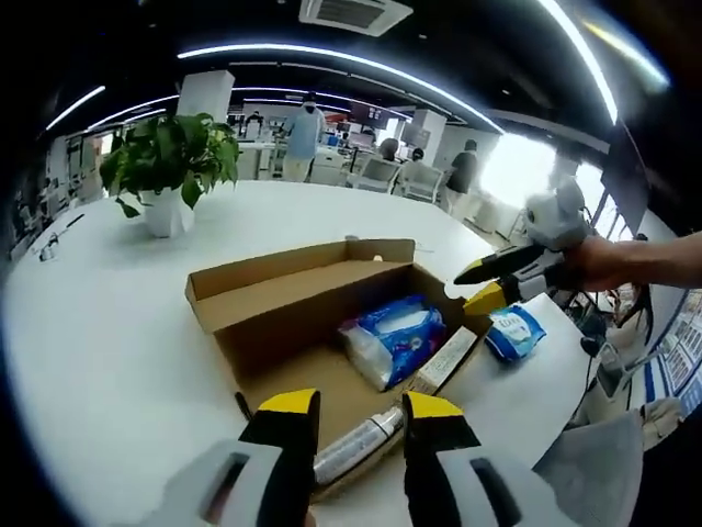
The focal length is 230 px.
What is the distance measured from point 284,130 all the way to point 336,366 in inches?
108.97

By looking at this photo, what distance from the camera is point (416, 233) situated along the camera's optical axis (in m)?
0.733

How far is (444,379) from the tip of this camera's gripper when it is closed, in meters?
0.133

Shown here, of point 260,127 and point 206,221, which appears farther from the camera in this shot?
point 260,127

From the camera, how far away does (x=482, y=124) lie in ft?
12.121

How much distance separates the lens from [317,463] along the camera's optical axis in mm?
148

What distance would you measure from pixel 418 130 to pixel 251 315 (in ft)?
12.358

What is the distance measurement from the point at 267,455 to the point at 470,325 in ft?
0.992

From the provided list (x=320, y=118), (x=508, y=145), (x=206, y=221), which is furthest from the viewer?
(x=508, y=145)

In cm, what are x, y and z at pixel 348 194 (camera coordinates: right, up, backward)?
(-5.6, 38.3, -92.7)

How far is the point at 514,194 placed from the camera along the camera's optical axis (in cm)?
354.1

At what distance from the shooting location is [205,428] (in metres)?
0.161

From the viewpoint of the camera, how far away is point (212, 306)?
0.231 m

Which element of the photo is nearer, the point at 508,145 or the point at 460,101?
the point at 460,101

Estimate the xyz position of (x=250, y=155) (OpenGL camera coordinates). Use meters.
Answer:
(-1.392, 1.630, -2.325)

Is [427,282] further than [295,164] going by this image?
No

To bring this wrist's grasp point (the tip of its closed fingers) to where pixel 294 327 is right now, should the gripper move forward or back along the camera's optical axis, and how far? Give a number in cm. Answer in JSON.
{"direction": "forward", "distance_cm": 11.4}

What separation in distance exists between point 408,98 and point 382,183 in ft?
11.721

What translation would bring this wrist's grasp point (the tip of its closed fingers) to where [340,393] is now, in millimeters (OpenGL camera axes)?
(-21, -71, -115)

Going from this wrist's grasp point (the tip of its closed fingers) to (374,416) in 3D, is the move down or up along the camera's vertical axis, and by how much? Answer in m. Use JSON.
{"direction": "down", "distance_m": 0.078}

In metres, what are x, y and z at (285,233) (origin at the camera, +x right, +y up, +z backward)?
(-0.182, 0.124, -0.524)

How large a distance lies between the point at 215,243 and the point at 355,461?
47.8 centimetres

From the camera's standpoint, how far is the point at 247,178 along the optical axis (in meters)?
2.492

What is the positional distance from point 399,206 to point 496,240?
11.007 ft

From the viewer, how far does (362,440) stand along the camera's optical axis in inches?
6.85

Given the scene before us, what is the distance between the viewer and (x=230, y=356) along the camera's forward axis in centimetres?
19.0

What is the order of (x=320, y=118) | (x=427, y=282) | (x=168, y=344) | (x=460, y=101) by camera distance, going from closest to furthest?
1. (x=168, y=344)
2. (x=427, y=282)
3. (x=320, y=118)
4. (x=460, y=101)
